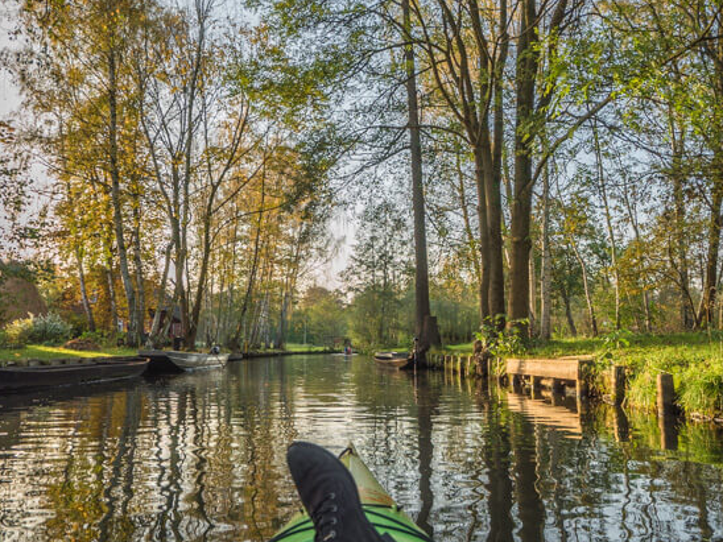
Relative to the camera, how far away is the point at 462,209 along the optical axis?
78.8 feet

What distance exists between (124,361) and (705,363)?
479 inches

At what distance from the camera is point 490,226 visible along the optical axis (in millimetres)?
14749

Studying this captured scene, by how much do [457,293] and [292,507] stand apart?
91.5 feet

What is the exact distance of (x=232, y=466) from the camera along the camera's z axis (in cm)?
553

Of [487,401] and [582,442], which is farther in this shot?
[487,401]

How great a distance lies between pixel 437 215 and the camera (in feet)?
73.2

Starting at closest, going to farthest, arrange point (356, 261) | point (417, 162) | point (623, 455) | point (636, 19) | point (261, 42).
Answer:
point (623, 455) → point (636, 19) → point (417, 162) → point (261, 42) → point (356, 261)

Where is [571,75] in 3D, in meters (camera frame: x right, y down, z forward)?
(2.78, -2.59, 7.99)

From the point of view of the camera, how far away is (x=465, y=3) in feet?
45.2

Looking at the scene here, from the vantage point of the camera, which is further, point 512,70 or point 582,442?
point 512,70

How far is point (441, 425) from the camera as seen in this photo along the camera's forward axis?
8068 millimetres

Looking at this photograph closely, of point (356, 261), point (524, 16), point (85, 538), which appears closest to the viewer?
point (85, 538)

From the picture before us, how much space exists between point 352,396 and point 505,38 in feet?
27.8

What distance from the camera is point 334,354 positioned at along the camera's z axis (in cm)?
5365

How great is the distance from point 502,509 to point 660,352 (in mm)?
5672

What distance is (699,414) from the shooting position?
7.55 meters

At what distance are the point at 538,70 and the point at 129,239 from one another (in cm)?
1442

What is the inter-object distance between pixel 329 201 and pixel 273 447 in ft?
30.3

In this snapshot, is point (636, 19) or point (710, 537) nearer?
point (710, 537)

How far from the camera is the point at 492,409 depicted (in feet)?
31.4

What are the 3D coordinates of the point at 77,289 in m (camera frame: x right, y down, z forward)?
(-13.35, 0.85, 27.61)

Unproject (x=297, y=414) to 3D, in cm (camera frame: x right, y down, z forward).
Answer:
(-101, 224, 938)
